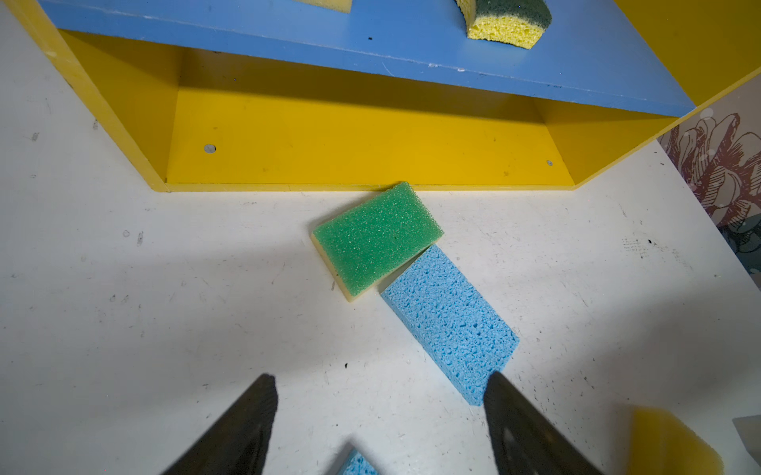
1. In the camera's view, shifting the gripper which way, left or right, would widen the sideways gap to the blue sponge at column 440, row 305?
left
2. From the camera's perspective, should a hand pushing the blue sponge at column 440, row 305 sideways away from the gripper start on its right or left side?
left
